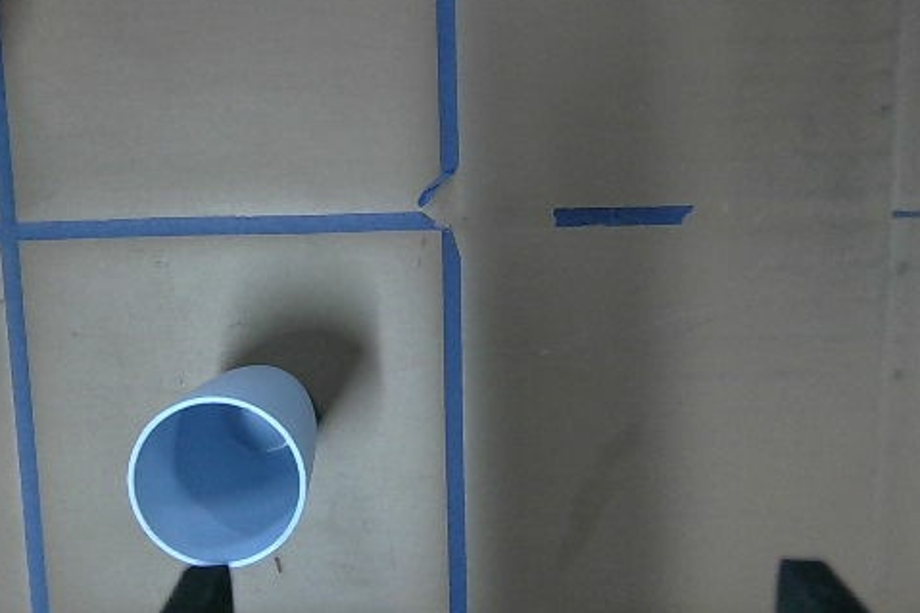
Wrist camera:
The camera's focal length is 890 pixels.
Say whether the cup at (219, 467) is left of the gripper.
A. No B. Yes
B
How far forward is the cup at (219, 467), measured from the fingertips along where the gripper points?
A. 15.2 cm B. 60.7 cm C. 30.4 cm D. 7.6 cm
C
